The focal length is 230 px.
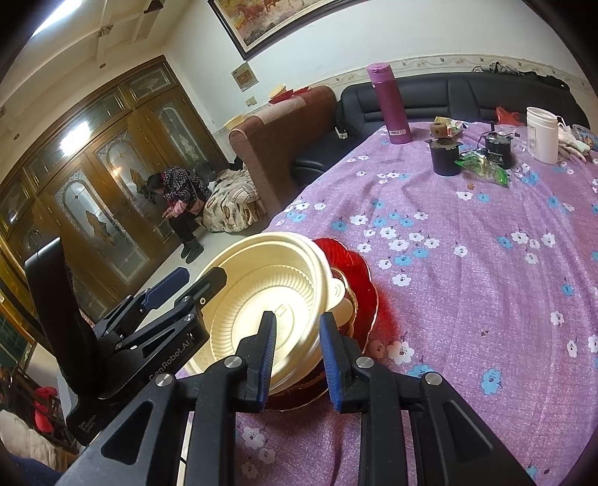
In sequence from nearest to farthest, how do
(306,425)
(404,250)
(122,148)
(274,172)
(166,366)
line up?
(166,366), (306,425), (404,250), (274,172), (122,148)

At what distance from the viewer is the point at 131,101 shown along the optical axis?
1.876m

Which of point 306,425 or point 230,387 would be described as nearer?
point 230,387

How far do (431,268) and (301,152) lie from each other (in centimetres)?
142.3

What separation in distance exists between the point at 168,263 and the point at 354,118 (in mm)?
2621

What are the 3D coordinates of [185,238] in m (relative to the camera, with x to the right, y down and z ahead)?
(-1.194, -0.212, 2.304)

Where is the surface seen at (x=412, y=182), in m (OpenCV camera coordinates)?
(0.204, -0.130, 0.345)

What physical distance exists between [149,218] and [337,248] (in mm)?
3043

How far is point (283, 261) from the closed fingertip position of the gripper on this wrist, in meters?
0.090

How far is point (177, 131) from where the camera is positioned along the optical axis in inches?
98.79

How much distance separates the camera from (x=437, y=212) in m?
0.281

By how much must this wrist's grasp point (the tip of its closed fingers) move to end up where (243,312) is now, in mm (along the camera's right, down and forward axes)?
(-52, 17, 89)

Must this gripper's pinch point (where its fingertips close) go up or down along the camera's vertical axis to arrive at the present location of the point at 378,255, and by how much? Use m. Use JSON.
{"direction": "up", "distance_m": 0.040}

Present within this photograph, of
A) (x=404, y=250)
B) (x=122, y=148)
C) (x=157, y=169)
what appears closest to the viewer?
(x=404, y=250)

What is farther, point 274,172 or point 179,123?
point 179,123

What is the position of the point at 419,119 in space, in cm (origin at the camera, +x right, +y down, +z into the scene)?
(77.7, -86.5, 108.5)

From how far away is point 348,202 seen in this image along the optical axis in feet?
1.203

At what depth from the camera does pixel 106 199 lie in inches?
80.35

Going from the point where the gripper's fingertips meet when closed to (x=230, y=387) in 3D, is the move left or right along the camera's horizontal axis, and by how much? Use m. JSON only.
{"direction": "left", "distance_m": 0.023}

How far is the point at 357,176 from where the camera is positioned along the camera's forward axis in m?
0.433

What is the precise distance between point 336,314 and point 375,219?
230 mm

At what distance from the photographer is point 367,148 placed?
20.38 inches

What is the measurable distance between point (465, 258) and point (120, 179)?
319.4cm

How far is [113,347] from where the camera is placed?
0.106 meters

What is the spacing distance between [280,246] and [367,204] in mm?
217

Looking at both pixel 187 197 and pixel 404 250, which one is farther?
pixel 187 197

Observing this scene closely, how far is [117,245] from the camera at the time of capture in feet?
7.408
